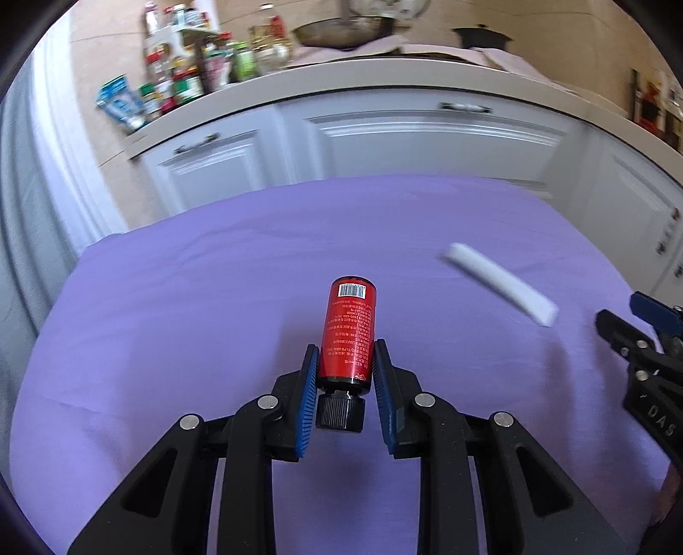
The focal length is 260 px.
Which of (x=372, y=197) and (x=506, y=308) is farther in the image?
(x=372, y=197)

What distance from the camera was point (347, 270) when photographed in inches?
7.91

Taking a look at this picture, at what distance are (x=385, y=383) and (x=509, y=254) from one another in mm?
177

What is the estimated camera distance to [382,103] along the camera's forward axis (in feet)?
1.40

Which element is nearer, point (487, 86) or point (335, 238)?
point (335, 238)

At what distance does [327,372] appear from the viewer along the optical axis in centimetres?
10.0

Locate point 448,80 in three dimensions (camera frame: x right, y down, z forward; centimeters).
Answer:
(20.5, -40.8, 36.6)

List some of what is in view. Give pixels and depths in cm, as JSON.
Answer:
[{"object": "red bottle", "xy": [349, 333], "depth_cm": 10.9}, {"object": "purple cloth", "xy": [170, 298], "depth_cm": 20.3}, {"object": "white folded wrapper", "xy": [501, 284], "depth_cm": 16.5}]

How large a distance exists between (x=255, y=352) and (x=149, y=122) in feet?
2.13

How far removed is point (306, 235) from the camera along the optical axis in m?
0.24

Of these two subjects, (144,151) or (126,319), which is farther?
(144,151)

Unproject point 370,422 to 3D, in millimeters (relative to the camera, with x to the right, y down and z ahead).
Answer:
(13, 70, 122)

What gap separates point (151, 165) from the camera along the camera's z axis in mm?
471

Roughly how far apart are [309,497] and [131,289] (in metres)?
0.27

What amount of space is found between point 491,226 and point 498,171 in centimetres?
44.4

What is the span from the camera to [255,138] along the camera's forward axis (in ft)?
1.54

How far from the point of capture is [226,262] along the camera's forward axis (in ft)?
0.75

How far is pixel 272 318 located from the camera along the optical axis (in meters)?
0.18
